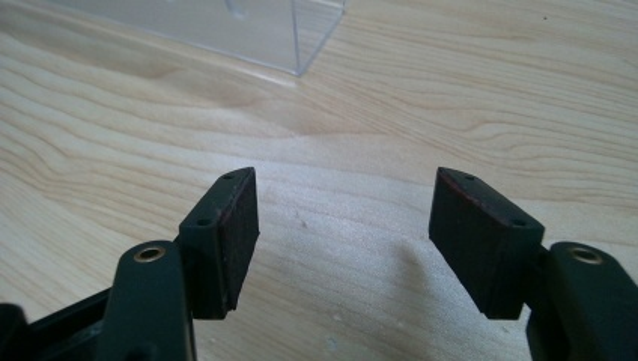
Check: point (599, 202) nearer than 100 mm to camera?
No
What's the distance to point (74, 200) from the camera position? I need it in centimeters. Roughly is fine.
13 cm
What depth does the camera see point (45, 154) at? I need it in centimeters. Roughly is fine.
14 cm
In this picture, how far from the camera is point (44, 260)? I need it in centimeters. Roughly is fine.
12 cm
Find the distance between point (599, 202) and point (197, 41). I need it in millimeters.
203 mm
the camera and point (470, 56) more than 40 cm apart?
No
